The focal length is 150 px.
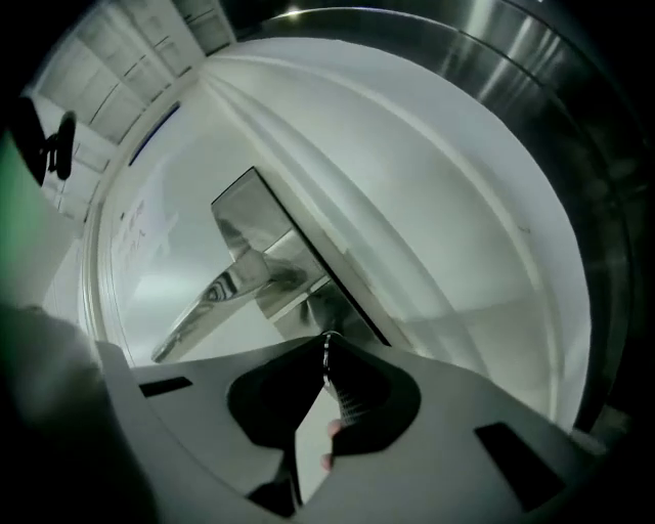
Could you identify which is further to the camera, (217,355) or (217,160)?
(217,160)

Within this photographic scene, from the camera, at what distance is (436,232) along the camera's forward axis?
87 mm

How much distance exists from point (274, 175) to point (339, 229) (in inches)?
4.18

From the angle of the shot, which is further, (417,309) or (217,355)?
(217,355)

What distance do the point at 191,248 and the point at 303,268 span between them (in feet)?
0.519

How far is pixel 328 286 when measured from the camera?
12.4cm

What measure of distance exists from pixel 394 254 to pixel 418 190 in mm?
46

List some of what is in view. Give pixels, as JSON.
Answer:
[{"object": "thin metal key", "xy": [325, 349]}]

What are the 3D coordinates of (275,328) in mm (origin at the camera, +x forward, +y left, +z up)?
(135, 51, -64)

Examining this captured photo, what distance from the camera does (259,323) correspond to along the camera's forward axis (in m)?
0.138

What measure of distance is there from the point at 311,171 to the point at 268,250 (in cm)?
7.6

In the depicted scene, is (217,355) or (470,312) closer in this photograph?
(470,312)

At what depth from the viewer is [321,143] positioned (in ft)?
0.368

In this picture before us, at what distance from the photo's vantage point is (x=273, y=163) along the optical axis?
0.140 meters

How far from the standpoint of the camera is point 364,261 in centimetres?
10.5

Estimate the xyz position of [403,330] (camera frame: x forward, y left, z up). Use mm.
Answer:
(113, -60, -56)

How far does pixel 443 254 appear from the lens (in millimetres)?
86

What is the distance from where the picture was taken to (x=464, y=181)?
8.0 centimetres
